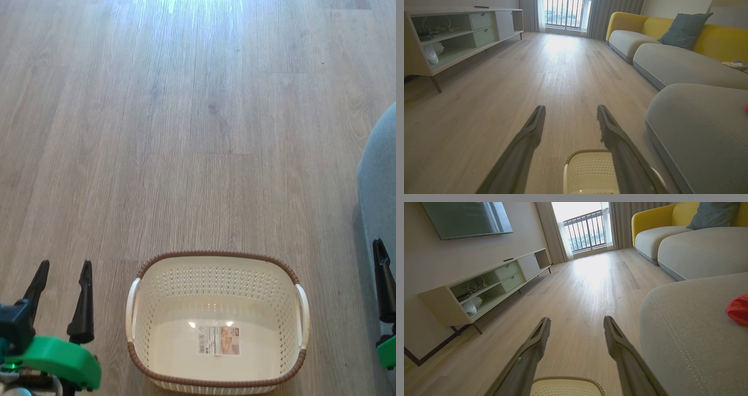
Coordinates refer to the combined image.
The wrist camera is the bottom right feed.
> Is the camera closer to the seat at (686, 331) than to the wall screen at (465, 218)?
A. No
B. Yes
B
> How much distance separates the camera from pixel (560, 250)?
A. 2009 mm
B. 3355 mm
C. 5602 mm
B
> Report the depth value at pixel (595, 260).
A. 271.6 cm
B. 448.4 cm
A
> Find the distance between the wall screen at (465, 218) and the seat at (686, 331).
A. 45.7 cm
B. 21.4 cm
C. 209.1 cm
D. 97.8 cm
C
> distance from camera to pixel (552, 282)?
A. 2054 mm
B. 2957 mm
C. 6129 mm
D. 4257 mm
A
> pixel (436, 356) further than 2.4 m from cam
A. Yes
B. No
B
